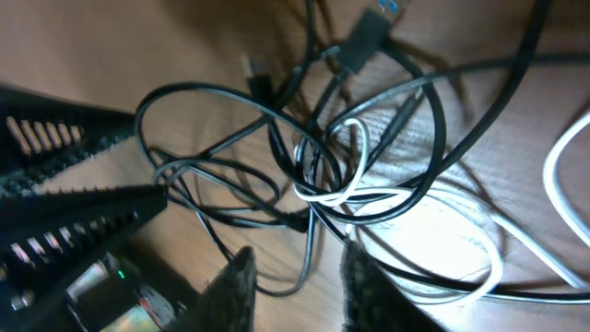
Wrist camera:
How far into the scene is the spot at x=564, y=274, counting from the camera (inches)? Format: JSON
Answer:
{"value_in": 5.3}
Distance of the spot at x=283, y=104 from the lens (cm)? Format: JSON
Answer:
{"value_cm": 18.1}
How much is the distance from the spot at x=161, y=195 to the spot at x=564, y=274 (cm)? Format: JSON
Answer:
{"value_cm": 18.7}
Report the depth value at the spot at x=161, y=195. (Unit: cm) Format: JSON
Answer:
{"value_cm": 13.8}
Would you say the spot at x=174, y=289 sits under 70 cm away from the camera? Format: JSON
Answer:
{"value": true}
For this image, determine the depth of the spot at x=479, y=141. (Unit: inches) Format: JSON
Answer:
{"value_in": 5.4}
